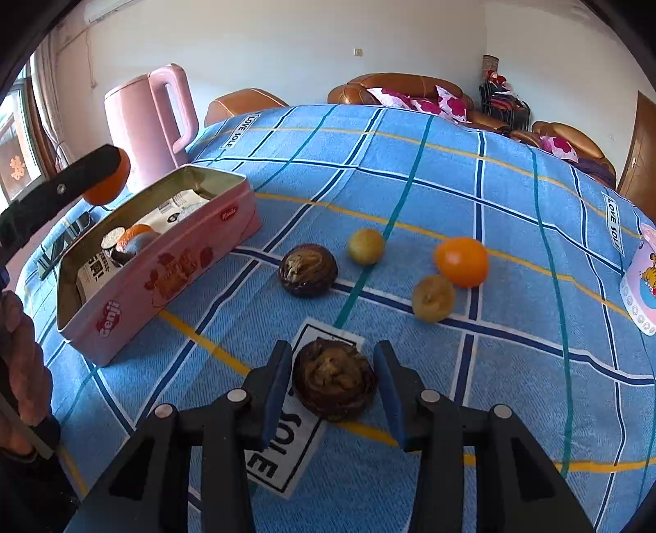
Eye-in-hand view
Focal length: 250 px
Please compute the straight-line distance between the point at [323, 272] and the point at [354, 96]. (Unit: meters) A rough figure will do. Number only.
2.41
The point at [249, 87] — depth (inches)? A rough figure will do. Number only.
65
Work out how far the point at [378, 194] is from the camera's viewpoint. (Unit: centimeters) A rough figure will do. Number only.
23
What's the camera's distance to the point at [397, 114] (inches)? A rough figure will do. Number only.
12
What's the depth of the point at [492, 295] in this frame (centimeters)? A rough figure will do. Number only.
15
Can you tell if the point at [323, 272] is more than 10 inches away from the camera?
no
